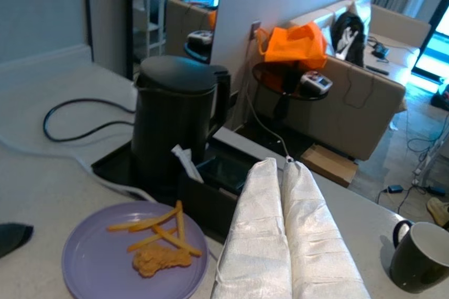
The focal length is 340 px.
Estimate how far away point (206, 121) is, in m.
0.535
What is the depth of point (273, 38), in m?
1.859
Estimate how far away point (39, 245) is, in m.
0.470
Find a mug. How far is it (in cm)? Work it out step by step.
Location: (424, 257)
Opposite edges: (424, 290), (431, 223)
Span in the image = sqrt((431 - 424)**2 + (290 - 223)**2) = 67 px
True span ~ 10.8 cm
Depth = focal length * true span / span in the image = 340 * 10.8 / 67 = 54.8 cm
